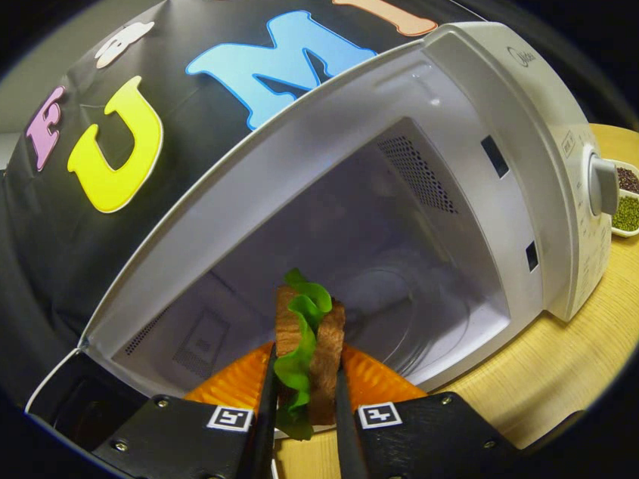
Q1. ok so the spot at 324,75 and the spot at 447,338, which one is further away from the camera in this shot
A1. The spot at 324,75

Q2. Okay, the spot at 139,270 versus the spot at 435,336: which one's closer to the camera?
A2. The spot at 139,270

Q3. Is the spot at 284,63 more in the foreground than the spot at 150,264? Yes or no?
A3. No

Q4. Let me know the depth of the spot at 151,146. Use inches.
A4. Around 14.2 inches

